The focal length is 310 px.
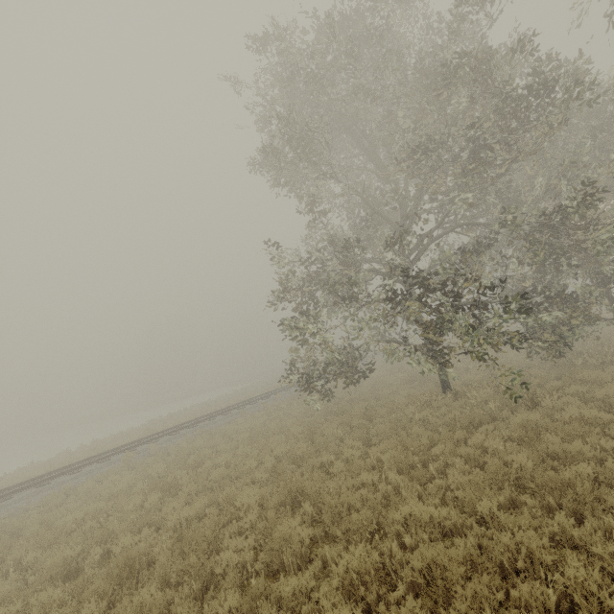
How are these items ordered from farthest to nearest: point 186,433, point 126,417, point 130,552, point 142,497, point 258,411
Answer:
1. point 126,417
2. point 258,411
3. point 186,433
4. point 142,497
5. point 130,552

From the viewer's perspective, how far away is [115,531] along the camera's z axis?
792 cm

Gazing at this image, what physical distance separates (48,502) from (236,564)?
1017 cm

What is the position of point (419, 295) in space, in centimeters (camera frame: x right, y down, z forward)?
(317, -34, 864)

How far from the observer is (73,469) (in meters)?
15.0

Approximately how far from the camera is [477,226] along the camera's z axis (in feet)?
48.1

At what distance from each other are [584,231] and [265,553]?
11705 mm

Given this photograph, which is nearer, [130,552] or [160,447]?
[130,552]

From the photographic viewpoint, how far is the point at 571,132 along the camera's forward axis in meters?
12.6

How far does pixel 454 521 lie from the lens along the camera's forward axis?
548 cm

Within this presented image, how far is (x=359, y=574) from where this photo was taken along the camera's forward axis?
16.2 feet

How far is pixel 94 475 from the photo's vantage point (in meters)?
14.2

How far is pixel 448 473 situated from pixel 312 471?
3770 millimetres

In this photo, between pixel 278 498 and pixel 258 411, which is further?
pixel 258 411

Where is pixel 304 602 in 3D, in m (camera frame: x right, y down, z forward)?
(-0.04, 4.55, 4.73)

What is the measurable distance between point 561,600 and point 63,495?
52.1ft

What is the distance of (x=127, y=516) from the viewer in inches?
354

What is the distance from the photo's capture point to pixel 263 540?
622 centimetres

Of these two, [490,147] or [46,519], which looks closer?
[490,147]

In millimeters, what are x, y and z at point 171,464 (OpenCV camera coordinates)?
(-5324, 6189, 12039)

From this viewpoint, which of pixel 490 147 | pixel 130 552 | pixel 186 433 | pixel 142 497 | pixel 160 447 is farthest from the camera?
pixel 186 433

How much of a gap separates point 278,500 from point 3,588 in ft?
19.8
